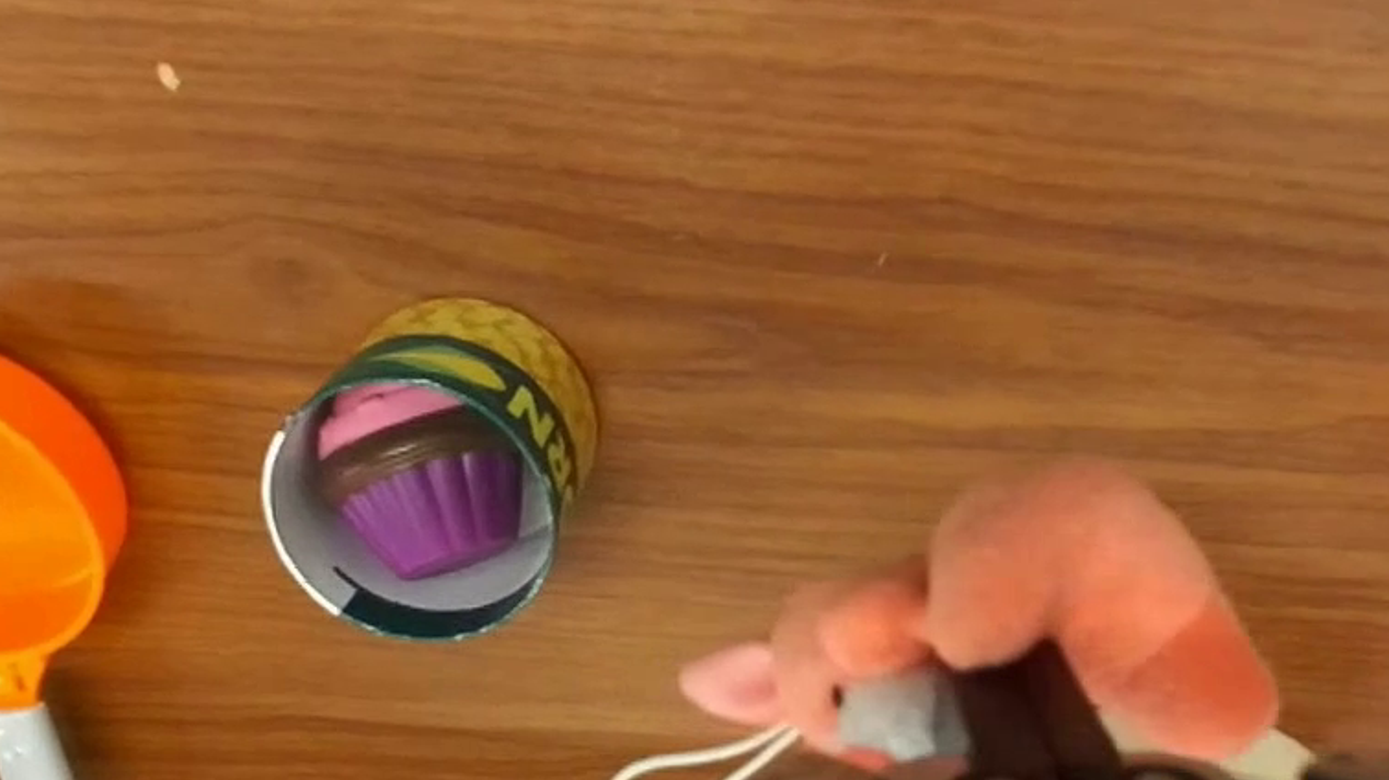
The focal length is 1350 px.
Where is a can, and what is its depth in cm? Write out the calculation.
Pixel: (462, 346)
Edge pixels: (317, 602), (565, 348)
Span in the image = √((565 − 317)² + (602 − 348)²) = 355 px
Real span ≈ 8.2 cm
Depth = focal length × real span ÷ span in the image = 1350 × 8.2 ÷ 355 = 31.2 cm
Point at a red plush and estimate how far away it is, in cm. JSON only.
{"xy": [1060, 558], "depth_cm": 16.6}
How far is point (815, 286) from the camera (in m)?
0.318
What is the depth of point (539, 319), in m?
0.327
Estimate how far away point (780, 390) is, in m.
0.331
